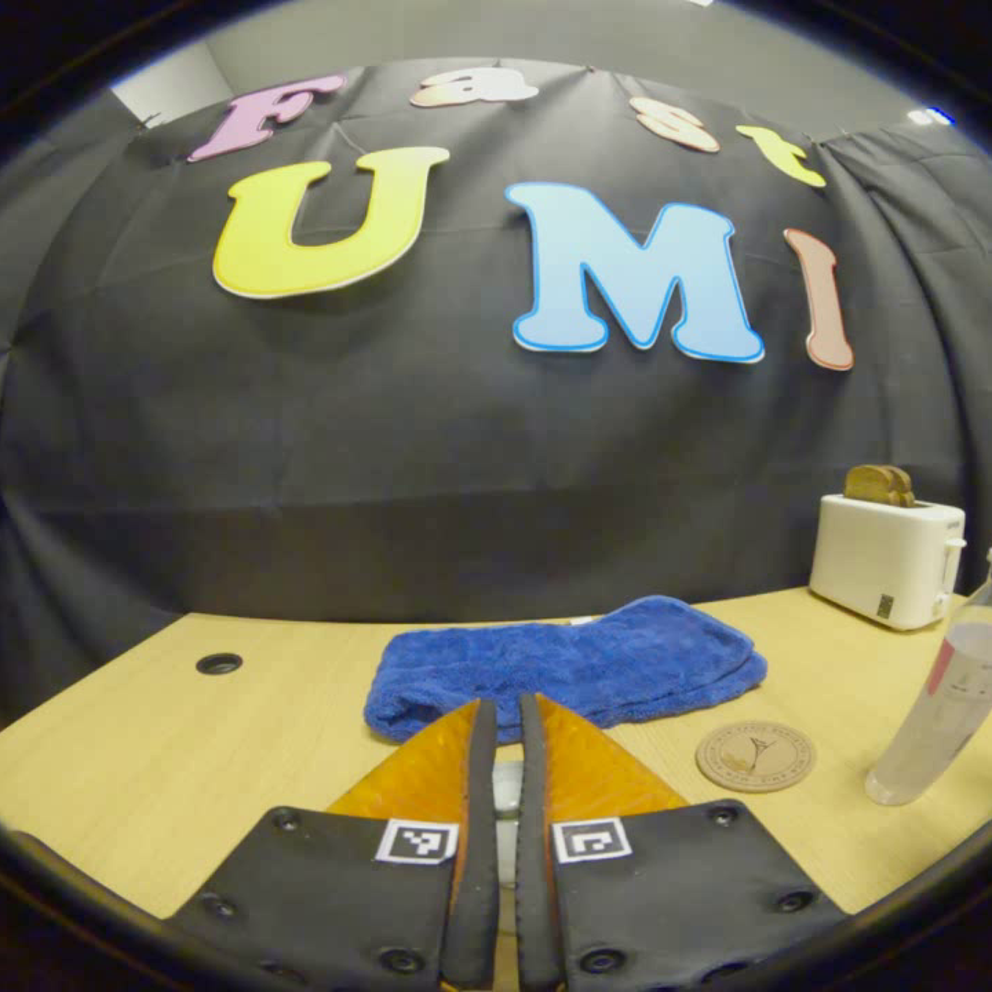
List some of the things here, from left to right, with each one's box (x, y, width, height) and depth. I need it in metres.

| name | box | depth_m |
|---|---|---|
| yellow letter U | [212, 147, 237, 152] | 0.436 |
| blue towel | [364, 597, 403, 146] | 0.380 |
| blue letter M | [506, 182, 259, 180] | 0.508 |
| round wooden coaster | [696, 722, 120, 70] | 0.248 |

